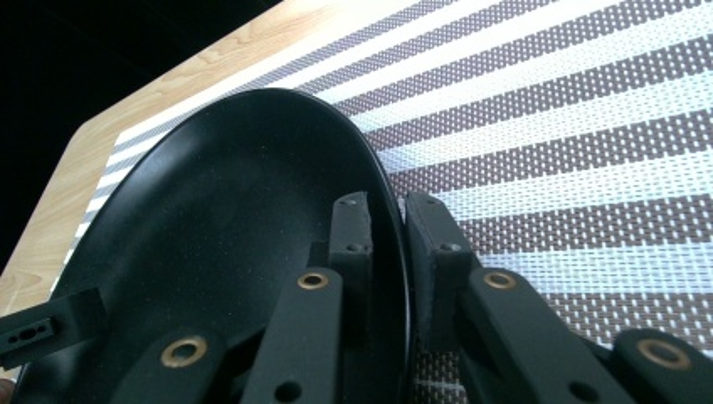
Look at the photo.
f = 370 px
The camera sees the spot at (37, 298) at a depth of 29.9 cm.
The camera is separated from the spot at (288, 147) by 14.8 cm.
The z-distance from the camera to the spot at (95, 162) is 35.6 cm.
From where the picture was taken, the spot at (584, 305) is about 9.0 cm away.
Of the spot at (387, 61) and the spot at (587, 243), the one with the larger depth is the spot at (387, 61).
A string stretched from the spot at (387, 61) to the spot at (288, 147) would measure 6.3 cm.
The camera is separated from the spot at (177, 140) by 19.5 cm.
